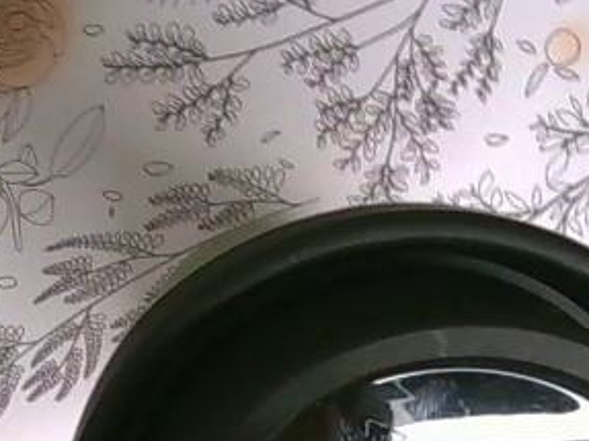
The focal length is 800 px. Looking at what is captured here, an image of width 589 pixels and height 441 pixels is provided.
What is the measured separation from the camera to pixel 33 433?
196 mm

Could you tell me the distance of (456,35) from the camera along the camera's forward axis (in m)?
0.215

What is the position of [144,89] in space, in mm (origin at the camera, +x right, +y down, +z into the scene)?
(-37, -32, 198)

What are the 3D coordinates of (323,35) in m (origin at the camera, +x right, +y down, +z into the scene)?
(0.006, -0.045, 0.207)

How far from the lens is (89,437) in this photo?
0.293 ft

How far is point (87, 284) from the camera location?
0.648 ft

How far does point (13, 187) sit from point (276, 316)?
0.406 ft

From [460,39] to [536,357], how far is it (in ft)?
0.468

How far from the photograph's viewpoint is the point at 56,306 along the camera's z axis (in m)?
0.196

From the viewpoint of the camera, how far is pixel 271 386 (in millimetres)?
81

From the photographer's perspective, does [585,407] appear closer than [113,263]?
Yes

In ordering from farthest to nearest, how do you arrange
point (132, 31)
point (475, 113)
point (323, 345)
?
point (475, 113)
point (132, 31)
point (323, 345)

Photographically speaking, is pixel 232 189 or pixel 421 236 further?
pixel 232 189

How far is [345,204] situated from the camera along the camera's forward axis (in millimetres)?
211

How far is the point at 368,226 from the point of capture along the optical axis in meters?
0.094

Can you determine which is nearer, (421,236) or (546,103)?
(421,236)

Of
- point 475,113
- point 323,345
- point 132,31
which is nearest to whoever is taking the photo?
point 323,345

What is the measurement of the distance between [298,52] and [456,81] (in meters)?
0.041

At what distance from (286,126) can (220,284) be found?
121 millimetres

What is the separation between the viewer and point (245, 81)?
8.02 inches

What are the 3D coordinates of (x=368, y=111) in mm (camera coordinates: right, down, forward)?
(18, -27, 211)

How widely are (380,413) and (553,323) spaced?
0.069ft

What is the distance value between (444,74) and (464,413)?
13.9 cm
